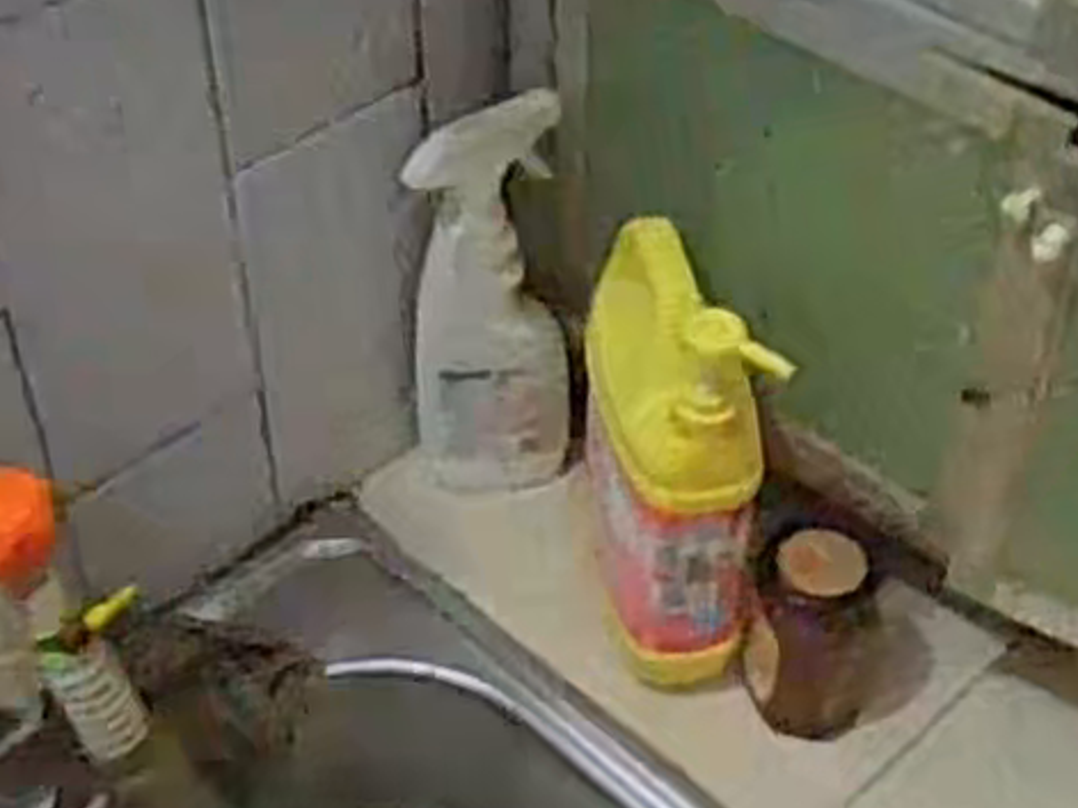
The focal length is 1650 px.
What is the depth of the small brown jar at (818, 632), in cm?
83.2
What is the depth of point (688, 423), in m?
0.80
